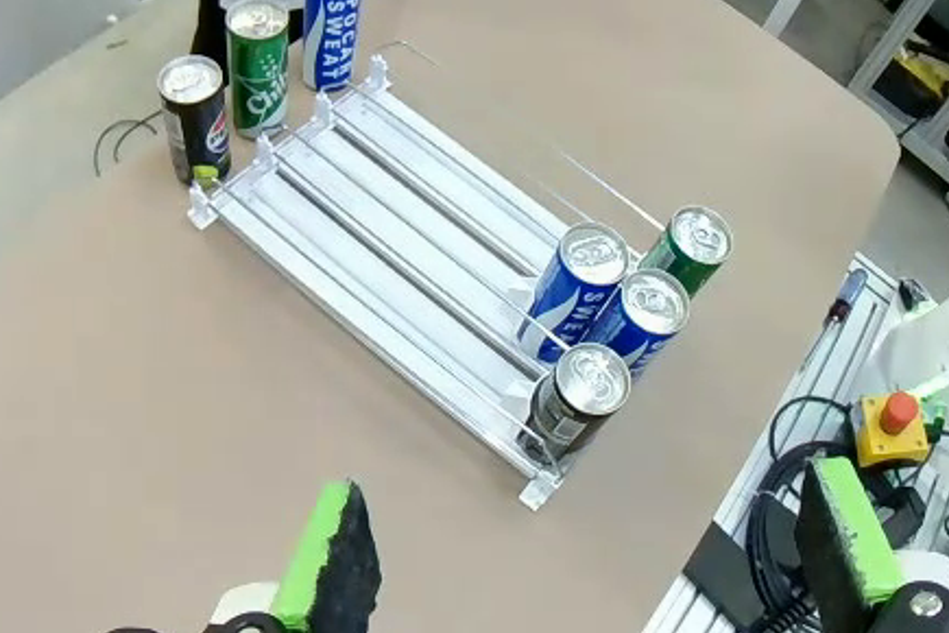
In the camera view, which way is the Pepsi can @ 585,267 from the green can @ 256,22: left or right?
Right
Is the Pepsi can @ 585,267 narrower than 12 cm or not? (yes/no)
Yes
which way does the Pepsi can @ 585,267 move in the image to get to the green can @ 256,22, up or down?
Up
